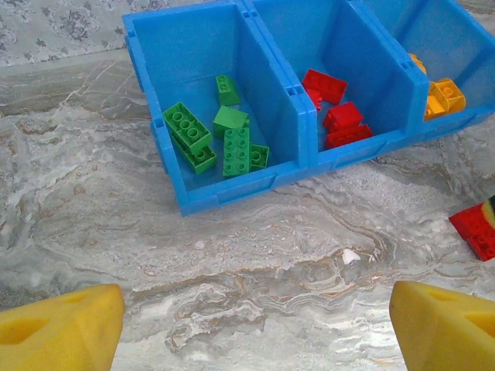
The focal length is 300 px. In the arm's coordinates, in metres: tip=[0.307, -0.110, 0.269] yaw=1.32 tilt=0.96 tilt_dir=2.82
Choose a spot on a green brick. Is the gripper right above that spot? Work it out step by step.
Green brick: at (188, 129)
Spot straight below the gripper: (233, 339)
Offset right in the image ≈ -0.064 m
Offset up in the image ≈ 0.227 m
Image right, in the arm's axes = (cos(yaw), sin(yaw)) = (cos(1.32), sin(1.32)) = (0.248, 0.969)
Image up, in the arm's axes = (-sin(yaw), cos(yaw)) = (-0.969, 0.248)
Move = offset right × image right + offset up × image up = -0.064 × (0.248, 0.969) + 0.227 × (-0.969, 0.248) = (-0.236, -0.006) m
Target = tip + move = (0.307, -0.110) + (-0.236, -0.006) = (0.071, -0.116) m
Length of the move = √((-0.236)² + (-0.006)²) = 0.236 m
Lined up (within 0.02 m)? 0.236 ≥ 0.02, so no
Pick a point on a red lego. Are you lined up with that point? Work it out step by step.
Red lego: at (343, 116)
Spot straight below the gripper: (233, 339)
Offset right in the image ≈ 0.141 m
Offset up in the image ≈ 0.276 m
Image right, in the arm's axes = (cos(yaw), sin(yaw)) = (cos(1.32), sin(1.32)) = (0.248, 0.969)
Image up, in the arm's axes = (-sin(yaw), cos(yaw)) = (-0.969, 0.248)
Move = offset right × image right + offset up × image up = 0.141 × (0.248, 0.969) + 0.276 × (-0.969, 0.248) = (-0.232, 0.205) m
Target = tip + move = (0.307, -0.110) + (-0.232, 0.205) = (0.075, 0.095) m
Length of the move = √((-0.232)² + 0.205²) = 0.310 m
Lined up (within 0.02 m)? 0.310 ≥ 0.02, so no
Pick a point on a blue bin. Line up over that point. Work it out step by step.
Blue bin: at (264, 42)
Spot straight below the gripper: (233, 339)
Offset right in the image ≈ 0.023 m
Offset up in the image ≈ 0.308 m
Image right, in the arm's axes = (cos(yaw), sin(yaw)) = (cos(1.32), sin(1.32)) = (0.248, 0.969)
Image up, in the arm's axes = (-sin(yaw), cos(yaw)) = (-0.969, 0.248)
Move = offset right × image right + offset up × image up = 0.023 × (0.248, 0.969) + 0.308 × (-0.969, 0.248) = (-0.293, 0.099) m
Target = tip + move = (0.307, -0.110) + (-0.293, 0.099) = (0.014, -0.011) m
Length of the move = √((-0.293)² + 0.099²) = 0.309 m
Lined up before moving (within 0.02 m)? 0.309 ≥ 0.02, so no
